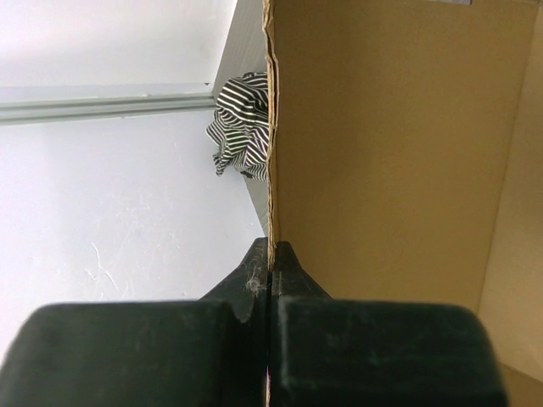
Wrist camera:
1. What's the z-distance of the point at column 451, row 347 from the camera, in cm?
3.2 centimetres
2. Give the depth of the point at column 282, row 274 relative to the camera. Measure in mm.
101 millimetres
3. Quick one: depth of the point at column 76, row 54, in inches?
23.1 inches
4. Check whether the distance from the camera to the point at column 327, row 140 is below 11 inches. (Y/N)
Y
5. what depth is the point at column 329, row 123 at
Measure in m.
0.161 metres
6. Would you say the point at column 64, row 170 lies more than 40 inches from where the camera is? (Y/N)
N
